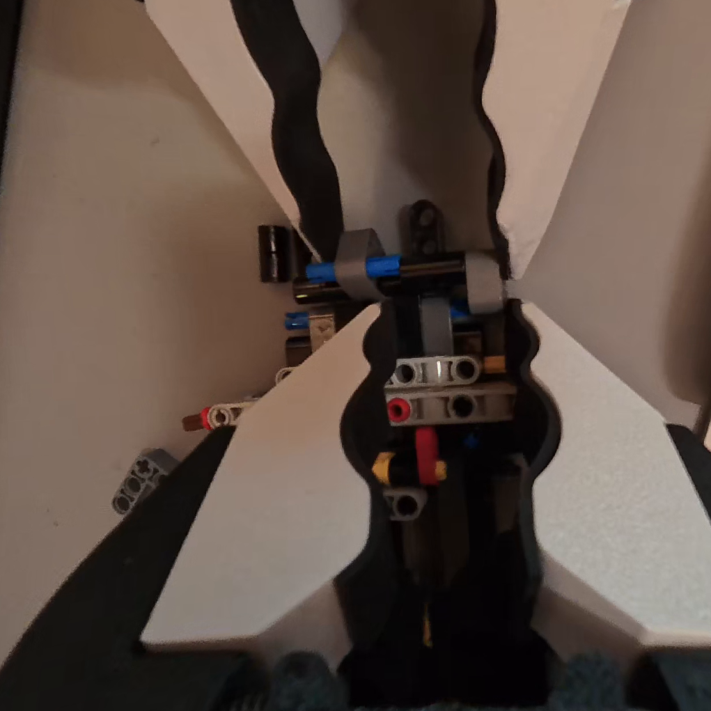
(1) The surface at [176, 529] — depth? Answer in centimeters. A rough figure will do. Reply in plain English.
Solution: The distance from the camera to the surface at [176, 529] is 8 cm.
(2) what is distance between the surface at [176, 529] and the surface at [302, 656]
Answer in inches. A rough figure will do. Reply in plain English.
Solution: Measured point to point, the surface at [176, 529] and the surface at [302, 656] are 1 in apart.
